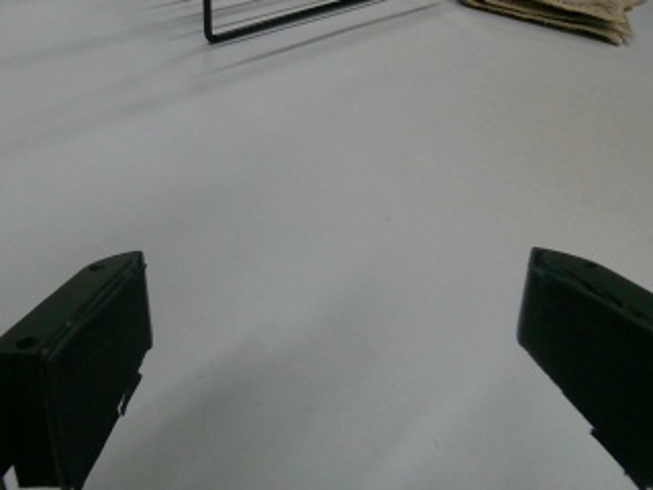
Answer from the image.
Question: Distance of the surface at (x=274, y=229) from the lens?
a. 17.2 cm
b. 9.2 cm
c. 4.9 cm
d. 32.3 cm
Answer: a

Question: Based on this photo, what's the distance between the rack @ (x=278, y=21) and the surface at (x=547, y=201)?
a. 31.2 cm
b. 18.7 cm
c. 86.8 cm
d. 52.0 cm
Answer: b

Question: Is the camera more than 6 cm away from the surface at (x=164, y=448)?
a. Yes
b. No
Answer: a

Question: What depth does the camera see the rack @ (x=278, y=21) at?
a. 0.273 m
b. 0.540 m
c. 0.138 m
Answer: a

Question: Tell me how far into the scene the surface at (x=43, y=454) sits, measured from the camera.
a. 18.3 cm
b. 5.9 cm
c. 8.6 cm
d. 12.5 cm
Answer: b

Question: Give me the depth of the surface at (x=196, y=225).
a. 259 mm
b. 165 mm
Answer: b

